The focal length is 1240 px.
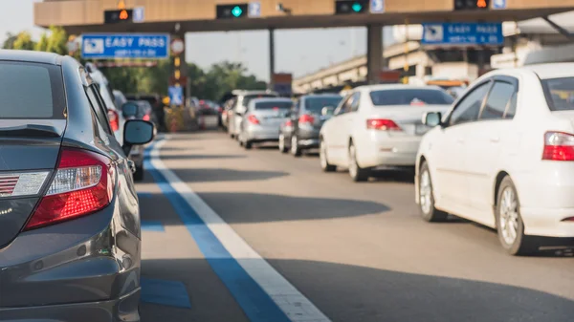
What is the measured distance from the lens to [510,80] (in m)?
10.5

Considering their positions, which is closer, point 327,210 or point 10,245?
point 10,245

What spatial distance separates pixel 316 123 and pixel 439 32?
4067 centimetres

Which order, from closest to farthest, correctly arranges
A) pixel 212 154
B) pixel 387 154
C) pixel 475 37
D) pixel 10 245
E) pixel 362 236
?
pixel 10 245 → pixel 362 236 → pixel 387 154 → pixel 212 154 → pixel 475 37

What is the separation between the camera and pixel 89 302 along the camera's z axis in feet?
15.5

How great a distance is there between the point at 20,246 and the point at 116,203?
0.51m

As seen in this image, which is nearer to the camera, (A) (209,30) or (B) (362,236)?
(B) (362,236)

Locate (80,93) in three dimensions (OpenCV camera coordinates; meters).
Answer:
(-0.96, -0.32, 5.79)

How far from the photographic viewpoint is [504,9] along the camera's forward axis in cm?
6172

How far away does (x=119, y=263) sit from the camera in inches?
194

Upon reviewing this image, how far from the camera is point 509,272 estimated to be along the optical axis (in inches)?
348

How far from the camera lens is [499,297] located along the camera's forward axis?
7.77 meters

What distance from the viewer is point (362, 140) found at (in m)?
18.4

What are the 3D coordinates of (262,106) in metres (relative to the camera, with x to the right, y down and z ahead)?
(-0.68, -1.52, 34.50)

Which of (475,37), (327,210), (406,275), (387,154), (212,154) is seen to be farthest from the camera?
(475,37)

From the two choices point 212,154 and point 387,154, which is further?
point 212,154

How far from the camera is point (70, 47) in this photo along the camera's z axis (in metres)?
55.7

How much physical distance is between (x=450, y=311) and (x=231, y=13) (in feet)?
155

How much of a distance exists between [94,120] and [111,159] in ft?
1.38

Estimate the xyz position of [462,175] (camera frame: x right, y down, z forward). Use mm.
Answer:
(1578, 129, 11156)

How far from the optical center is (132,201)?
5.62 meters

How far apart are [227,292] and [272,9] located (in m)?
57.4

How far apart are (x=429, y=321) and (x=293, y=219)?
6.21 meters
